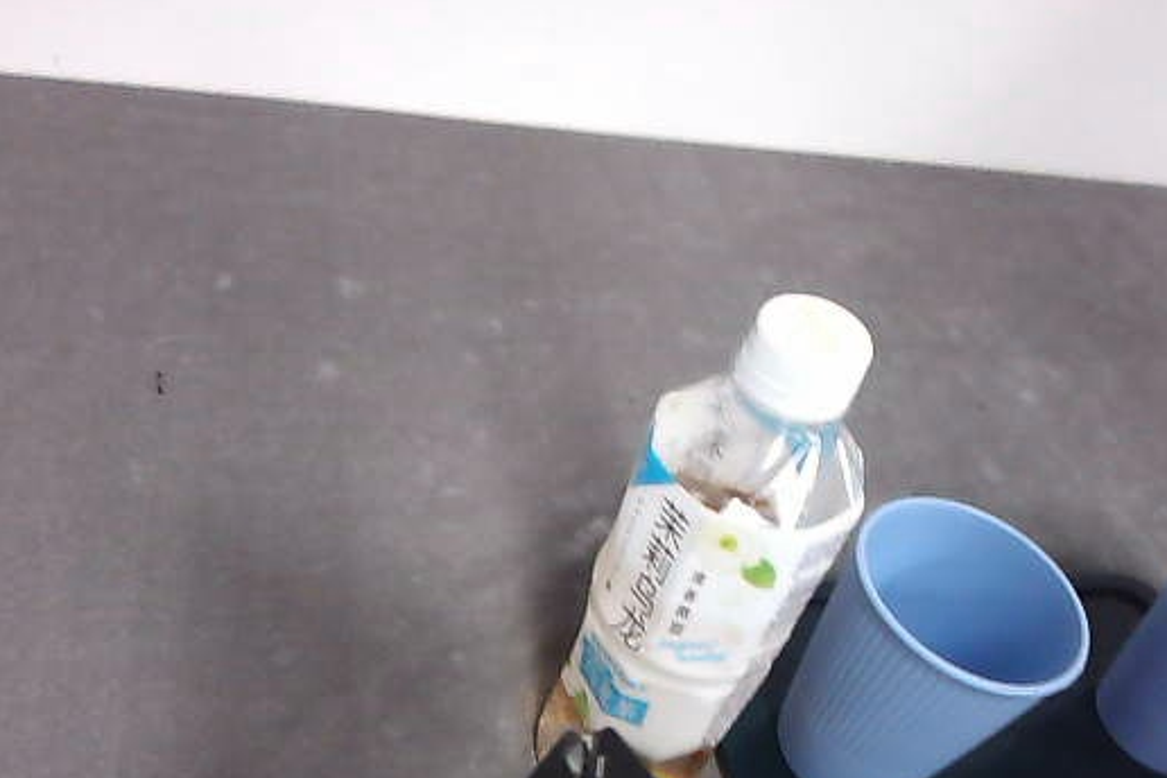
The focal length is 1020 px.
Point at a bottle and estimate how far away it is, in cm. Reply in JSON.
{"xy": [742, 503], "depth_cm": 26.3}
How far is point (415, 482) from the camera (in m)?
0.464
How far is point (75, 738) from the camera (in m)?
0.354
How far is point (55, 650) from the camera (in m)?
0.372
